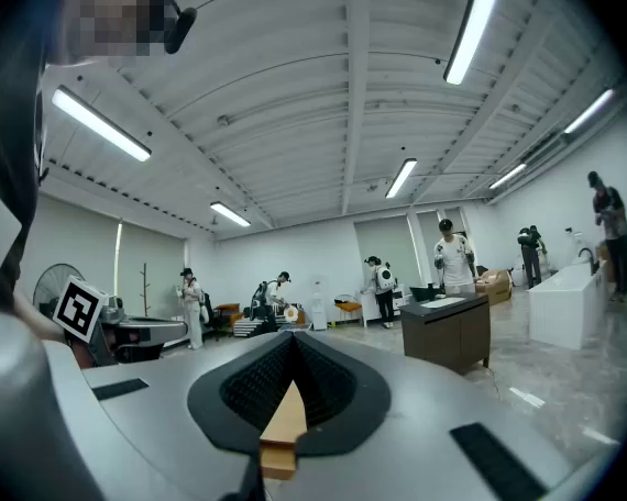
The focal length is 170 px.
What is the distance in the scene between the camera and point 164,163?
5.019 ft

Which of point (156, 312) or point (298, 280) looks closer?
point (156, 312)

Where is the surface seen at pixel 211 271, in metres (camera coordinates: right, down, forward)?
(-2.746, 0.585, 4.001)

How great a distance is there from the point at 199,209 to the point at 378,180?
3.604m

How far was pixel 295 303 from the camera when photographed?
3902mm

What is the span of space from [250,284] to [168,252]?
210.8cm

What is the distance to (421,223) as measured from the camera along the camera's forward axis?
404.4cm

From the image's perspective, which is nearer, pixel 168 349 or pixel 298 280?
pixel 168 349

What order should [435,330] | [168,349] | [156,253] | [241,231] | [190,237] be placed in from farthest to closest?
[241,231]
[190,237]
[156,253]
[168,349]
[435,330]

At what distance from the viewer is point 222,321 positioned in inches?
137.67

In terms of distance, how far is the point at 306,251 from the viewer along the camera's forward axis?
411.4cm

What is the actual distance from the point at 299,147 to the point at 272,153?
367 mm

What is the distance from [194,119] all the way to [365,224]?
4.003 m

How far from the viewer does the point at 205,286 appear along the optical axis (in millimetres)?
3683

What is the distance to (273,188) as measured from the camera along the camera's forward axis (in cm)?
277.5

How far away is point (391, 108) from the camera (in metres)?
1.463

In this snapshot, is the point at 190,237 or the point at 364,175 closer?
the point at 364,175

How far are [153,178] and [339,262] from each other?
3.972 metres

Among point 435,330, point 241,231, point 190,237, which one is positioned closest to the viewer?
point 435,330

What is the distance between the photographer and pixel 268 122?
148.5cm

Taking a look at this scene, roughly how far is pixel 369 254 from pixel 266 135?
3368 mm

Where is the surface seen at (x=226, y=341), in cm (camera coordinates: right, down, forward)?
(-182.6, 194.3, 298.4)

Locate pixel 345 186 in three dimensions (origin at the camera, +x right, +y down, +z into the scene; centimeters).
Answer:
(57.8, -112.4, 280.2)
